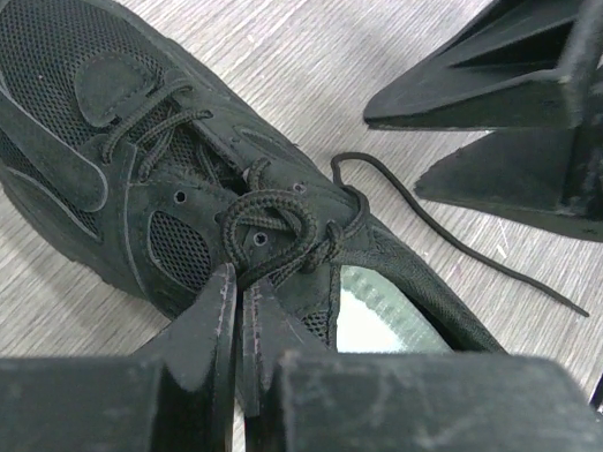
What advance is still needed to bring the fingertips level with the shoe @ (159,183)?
approx. 3.4 cm
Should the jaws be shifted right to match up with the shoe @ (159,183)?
no
